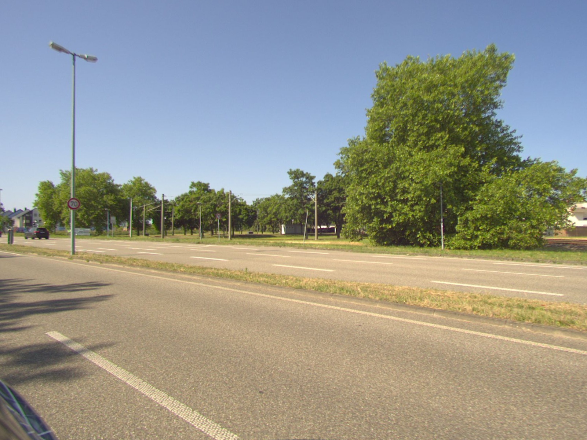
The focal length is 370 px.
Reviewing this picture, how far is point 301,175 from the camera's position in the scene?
6272 centimetres

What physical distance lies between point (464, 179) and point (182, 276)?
2288 cm

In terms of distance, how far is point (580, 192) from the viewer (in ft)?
90.6

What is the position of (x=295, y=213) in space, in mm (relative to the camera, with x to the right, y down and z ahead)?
(313, -1007, 62121)

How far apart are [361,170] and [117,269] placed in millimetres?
19783

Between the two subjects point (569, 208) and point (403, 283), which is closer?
point (403, 283)

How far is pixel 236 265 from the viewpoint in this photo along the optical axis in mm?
15561

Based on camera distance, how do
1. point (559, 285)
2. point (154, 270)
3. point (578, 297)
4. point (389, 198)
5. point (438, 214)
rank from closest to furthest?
point (578, 297)
point (559, 285)
point (154, 270)
point (438, 214)
point (389, 198)

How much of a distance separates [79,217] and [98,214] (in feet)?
11.9

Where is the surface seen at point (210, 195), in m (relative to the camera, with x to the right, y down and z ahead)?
(-15.97, -4.64, 71.57)

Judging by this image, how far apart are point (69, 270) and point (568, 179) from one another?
33.4m

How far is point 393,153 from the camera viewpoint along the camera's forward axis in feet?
89.2

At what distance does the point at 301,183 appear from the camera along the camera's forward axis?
6198cm

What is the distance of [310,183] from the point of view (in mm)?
64536

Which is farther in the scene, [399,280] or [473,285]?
[399,280]

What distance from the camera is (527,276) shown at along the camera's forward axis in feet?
37.7

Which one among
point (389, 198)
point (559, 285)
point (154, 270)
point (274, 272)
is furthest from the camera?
point (389, 198)

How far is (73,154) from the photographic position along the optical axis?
19.1 meters

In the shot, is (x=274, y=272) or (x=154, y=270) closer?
(x=154, y=270)

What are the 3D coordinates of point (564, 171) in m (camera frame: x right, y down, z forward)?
(23.07, -4.05, 30.36)

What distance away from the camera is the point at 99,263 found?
14625 mm

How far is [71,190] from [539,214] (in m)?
84.2

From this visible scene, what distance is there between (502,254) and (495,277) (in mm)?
9598
